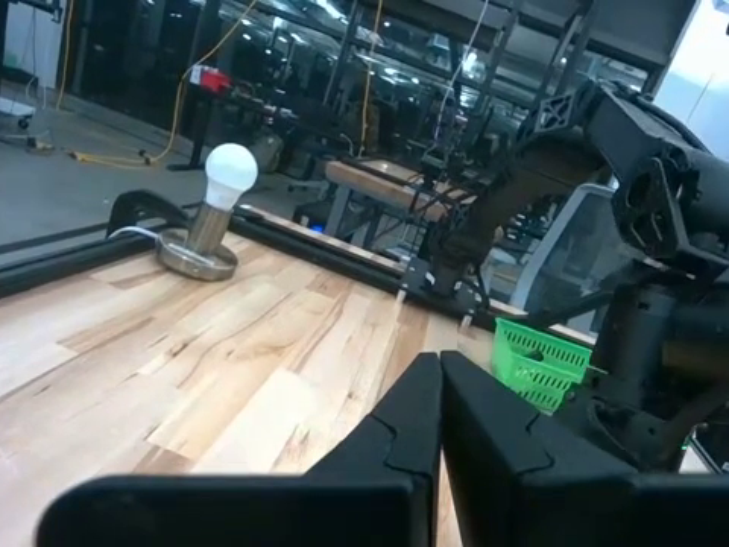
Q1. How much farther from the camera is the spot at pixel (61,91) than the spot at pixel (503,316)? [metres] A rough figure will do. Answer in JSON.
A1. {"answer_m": 3.1}

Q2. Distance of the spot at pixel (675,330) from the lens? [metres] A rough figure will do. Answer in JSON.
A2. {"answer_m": 0.2}

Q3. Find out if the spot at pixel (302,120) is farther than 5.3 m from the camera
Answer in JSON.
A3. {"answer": false}

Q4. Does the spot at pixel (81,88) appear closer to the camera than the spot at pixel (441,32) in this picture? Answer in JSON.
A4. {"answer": false}

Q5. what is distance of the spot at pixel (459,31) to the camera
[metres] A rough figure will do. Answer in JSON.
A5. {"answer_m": 3.2}

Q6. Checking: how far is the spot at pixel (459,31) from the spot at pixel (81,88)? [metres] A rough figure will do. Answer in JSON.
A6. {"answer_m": 3.0}

